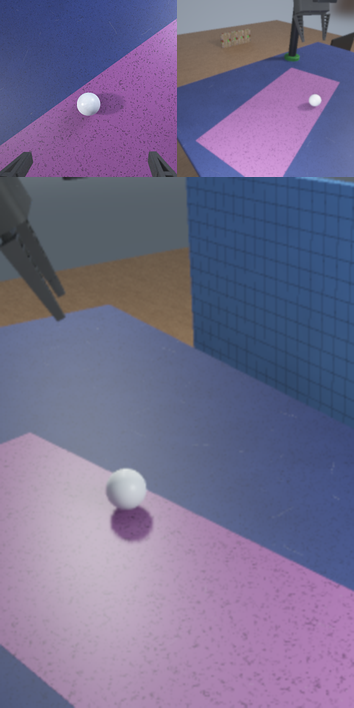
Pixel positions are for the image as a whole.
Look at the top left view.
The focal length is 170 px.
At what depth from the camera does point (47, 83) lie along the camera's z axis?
35.5 centimetres

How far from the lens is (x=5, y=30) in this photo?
380 mm

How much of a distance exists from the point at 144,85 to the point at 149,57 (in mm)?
58

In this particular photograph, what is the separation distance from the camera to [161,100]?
326 millimetres

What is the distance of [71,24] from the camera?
1.204ft

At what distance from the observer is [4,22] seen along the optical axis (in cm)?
38.2

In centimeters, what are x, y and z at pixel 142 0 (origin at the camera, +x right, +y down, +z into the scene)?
(11.2, -18.1, 35.8)

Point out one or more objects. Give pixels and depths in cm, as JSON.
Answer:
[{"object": "ball", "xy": [88, 103], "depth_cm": 29.8}]

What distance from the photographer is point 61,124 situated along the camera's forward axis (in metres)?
0.34

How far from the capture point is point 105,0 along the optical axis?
366 millimetres

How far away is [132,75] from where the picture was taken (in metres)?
0.34

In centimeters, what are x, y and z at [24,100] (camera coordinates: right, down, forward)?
(-12.3, 2.5, 35.6)
